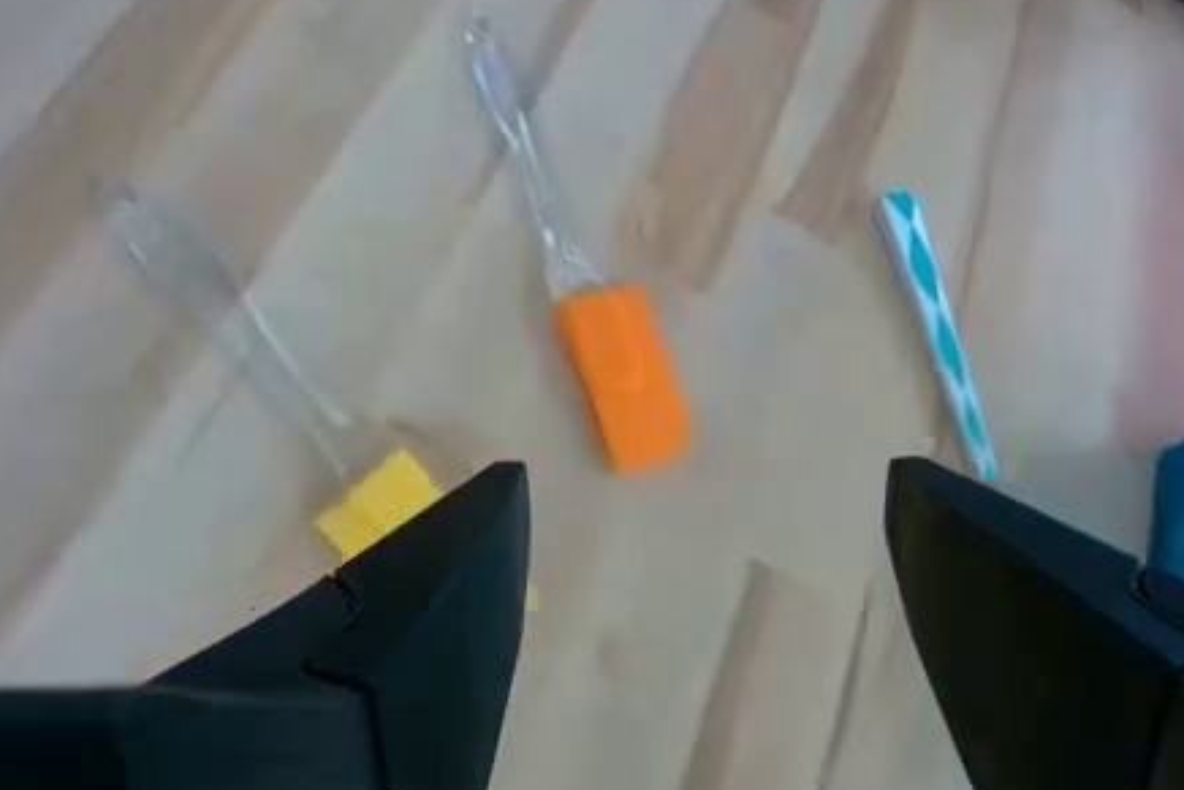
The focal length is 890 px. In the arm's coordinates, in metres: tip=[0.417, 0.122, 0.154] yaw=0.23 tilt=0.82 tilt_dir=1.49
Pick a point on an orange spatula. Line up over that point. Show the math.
Orange spatula: pixel (620, 351)
Going straight down, the gripper lands at: (499, 635)
Gap right in the picture ≈ 0.032 m
Gap up in the picture ≈ 0.089 m
Picture right, in the arm's axes = (cos(yaw), sin(yaw)) = (cos(0.23), sin(0.23)) = (0.974, 0.228)
Picture up, in the arm's axes = (-sin(yaw), cos(yaw)) = (-0.228, 0.974)
Move = gap right × picture right + gap up × picture up = 0.032 × (0.974, 0.228) + 0.089 × (-0.228, 0.974) = (0.011, 0.094) m
New position = tip + move = (0.417, 0.122) + (0.011, 0.094) = (0.428, 0.216) m
Distance to move = √(0.011² + 0.094²) = 0.095 m
Lined up before the move (within 0.02 m)? 0.095 ≥ 0.02, so no
